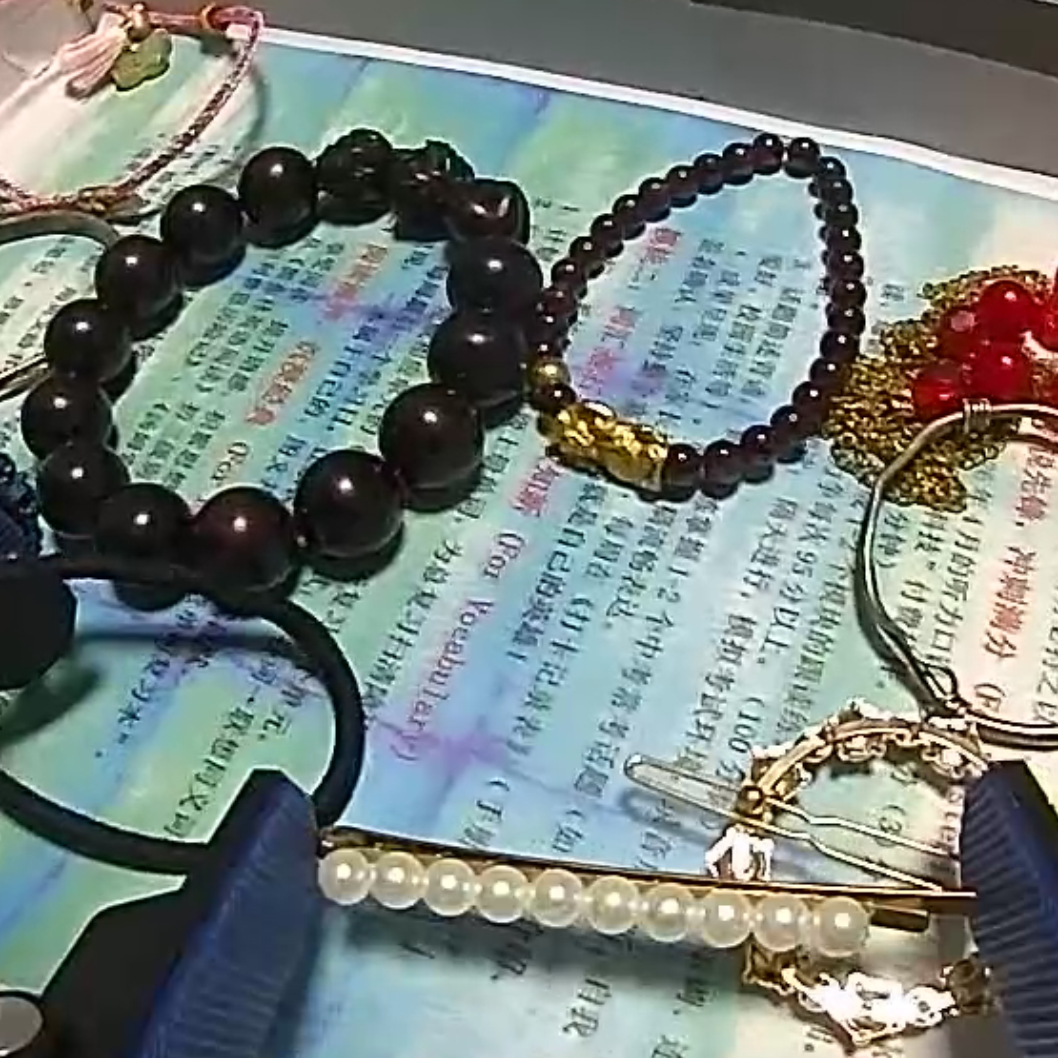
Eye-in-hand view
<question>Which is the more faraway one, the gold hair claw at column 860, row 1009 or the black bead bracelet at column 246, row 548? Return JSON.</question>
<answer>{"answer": "black bead bracelet"}</answer>
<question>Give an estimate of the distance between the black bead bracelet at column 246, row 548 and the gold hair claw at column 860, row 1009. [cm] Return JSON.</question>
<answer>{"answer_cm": 9.4}</answer>
